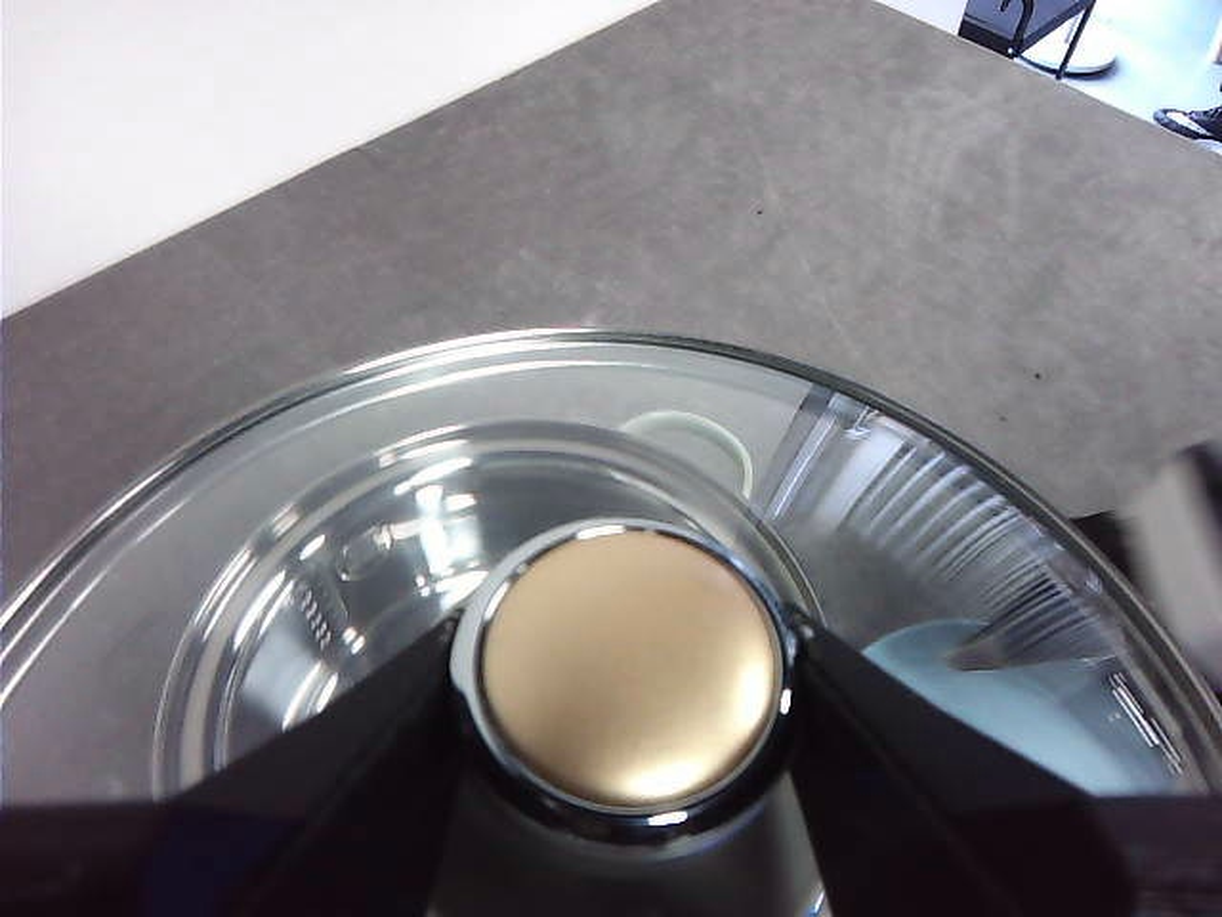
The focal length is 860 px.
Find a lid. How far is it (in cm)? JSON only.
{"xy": [354, 514], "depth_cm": 17.3}
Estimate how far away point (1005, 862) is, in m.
0.067
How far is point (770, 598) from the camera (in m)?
0.110
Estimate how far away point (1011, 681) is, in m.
0.160
